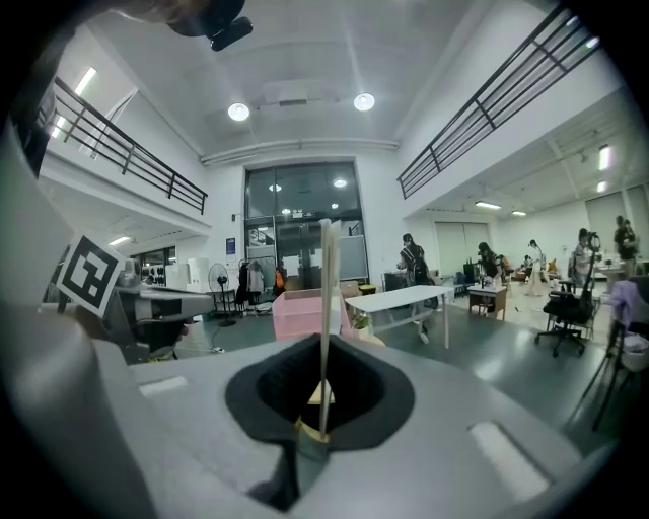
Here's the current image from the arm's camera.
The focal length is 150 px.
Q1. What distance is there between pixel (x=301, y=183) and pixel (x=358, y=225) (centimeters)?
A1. 212.8 centimeters

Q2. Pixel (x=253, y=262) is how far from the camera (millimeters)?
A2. 3675 millimeters

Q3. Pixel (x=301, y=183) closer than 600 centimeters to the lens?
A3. yes

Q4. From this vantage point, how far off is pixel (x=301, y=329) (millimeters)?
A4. 532 millimeters

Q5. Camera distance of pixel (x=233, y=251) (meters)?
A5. 3.727 meters

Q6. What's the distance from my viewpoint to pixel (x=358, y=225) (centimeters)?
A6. 434.8 centimeters

